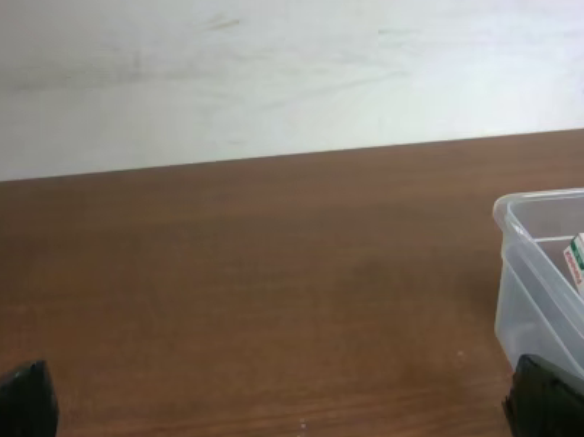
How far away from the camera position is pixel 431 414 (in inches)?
10.89

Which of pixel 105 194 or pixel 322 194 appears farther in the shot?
pixel 105 194

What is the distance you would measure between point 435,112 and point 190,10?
328 mm

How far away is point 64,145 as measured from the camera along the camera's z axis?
1.992 ft

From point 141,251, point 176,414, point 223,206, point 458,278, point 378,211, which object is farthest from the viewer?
point 223,206

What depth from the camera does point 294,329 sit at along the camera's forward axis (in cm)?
34.6

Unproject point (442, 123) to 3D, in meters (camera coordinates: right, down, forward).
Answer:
(0.198, -0.125, 0.621)

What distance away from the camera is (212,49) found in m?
0.559

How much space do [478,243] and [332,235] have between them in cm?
13.2

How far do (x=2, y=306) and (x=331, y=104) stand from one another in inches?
16.62

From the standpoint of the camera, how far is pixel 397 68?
582 millimetres

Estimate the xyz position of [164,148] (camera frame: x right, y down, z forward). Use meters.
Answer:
(-0.168, -0.092, 0.617)

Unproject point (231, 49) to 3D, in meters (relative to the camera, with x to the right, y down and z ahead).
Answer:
(-0.073, -0.202, 0.561)

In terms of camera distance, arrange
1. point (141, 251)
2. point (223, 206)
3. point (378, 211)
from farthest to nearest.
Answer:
point (223, 206) → point (378, 211) → point (141, 251)

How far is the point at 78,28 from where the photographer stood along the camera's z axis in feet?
1.768

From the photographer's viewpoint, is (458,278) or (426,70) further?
(426,70)

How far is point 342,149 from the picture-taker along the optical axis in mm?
627

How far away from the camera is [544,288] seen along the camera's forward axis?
23.4cm

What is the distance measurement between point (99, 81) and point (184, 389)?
42.0cm

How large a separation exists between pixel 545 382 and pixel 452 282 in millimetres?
306

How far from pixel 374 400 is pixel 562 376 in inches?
8.79

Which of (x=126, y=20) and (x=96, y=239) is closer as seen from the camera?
(x=96, y=239)

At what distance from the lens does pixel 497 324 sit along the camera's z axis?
1.051 feet
